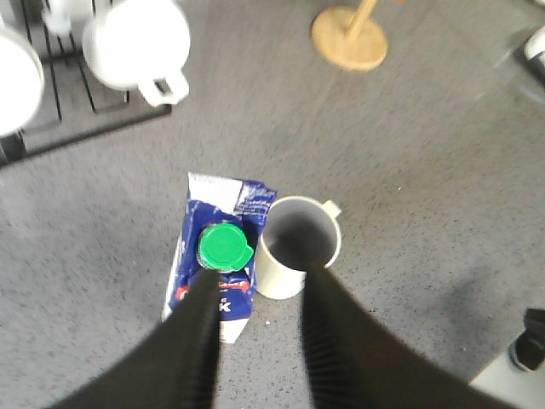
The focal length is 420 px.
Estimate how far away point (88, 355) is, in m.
0.402
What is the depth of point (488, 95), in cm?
73.2
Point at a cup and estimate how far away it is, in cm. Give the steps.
Pixel: (301, 221)
Edge pixels: (291, 296), (306, 197)
Size in pixels = sqrt((306 - 291)^2 + (296 - 197)^2) = 100 px
Physical size: about 11.0 cm
Distance = focal length * physical size / size in pixels = 420 * 11.0 / 100 = 46.2 cm
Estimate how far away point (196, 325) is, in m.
0.083
